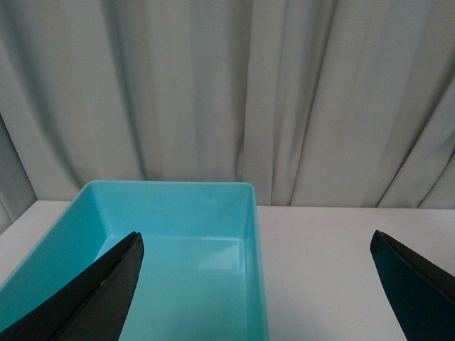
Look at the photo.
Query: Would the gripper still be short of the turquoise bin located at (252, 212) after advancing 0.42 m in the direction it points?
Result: No
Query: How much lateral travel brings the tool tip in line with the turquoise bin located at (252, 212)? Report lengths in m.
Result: Right 0.025 m
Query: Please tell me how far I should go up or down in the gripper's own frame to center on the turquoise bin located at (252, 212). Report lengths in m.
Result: Down 0.158 m
